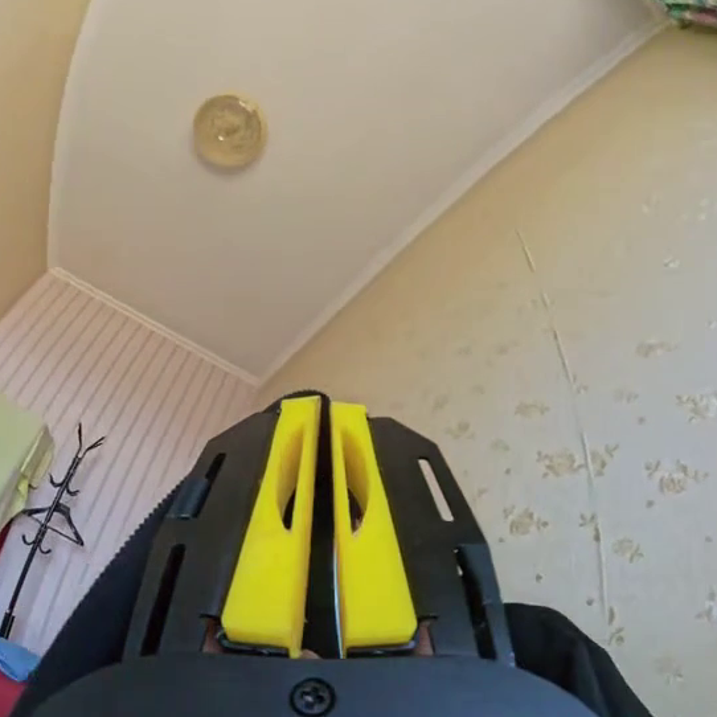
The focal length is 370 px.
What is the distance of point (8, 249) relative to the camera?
185.9cm

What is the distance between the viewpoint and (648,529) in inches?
18.83

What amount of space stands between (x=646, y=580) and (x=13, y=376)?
3461 mm

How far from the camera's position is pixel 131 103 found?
1.673 m

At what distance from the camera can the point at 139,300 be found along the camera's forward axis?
113.97 inches

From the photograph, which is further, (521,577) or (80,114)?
(80,114)

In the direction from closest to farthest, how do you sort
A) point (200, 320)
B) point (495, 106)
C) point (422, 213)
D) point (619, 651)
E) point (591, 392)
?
point (619, 651), point (591, 392), point (495, 106), point (422, 213), point (200, 320)

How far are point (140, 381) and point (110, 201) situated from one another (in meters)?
1.459

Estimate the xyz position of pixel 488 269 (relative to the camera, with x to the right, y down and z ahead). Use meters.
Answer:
(0.470, -0.327, 1.302)

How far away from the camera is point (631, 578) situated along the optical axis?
1.496 feet

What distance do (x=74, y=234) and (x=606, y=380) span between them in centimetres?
340.9

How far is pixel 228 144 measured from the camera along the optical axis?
1.827 m

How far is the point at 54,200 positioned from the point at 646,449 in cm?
350.3

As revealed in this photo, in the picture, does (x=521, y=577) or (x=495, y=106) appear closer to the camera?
(x=521, y=577)

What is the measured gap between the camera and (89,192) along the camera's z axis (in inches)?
83.15

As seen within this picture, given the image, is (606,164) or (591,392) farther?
(606,164)

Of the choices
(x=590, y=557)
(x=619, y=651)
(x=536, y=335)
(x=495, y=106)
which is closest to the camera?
(x=619, y=651)

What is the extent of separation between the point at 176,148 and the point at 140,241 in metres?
0.845

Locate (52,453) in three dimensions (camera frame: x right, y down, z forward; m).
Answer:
(-2.073, 0.585, 1.941)

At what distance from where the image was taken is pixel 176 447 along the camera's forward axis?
2.706 metres

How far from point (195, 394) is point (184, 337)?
55.1 cm

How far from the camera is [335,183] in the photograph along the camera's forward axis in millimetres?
1941

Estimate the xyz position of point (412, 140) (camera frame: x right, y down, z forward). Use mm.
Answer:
(274, -1069, 1678)
